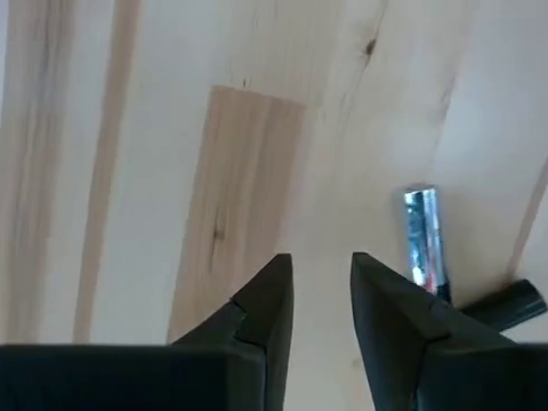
**Question:** How much approach distance remains between the fingertips and the silver battery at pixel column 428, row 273 in cm? Tell me briefly.
**Answer:** 3.3 cm forward.

**Question:** I'd like to know the vertical offset, gripper frame, from my fingers' line to the silver battery. (in cm) Tell me briefly.
**Answer:** I'd say 2.0 cm down.

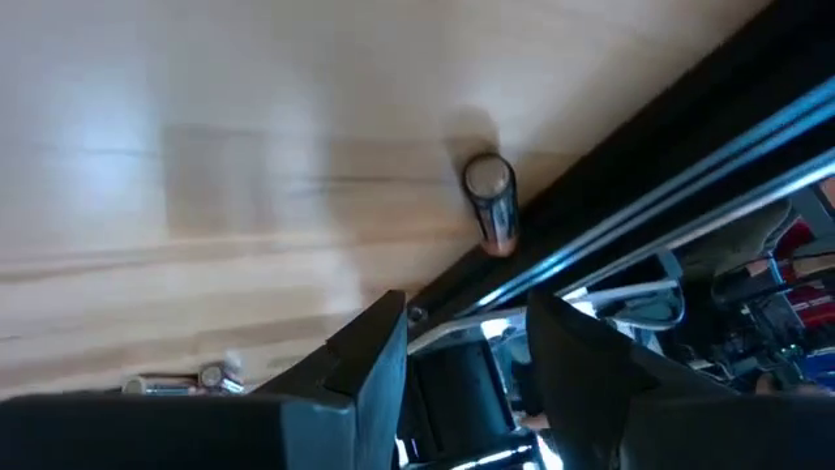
**Question:** How much approach distance remains between the fingertips and the battery at pixel column 488, row 176 in cm? Tell me briefly.
**Answer:** 1.4 cm forward.

**Question:** I'd like to know the vertical offset, gripper frame, from my fingers' line to the battery at pixel column 488, row 176. (in cm) Tell me briefly.
**Answer:** I'd say 3.2 cm up.

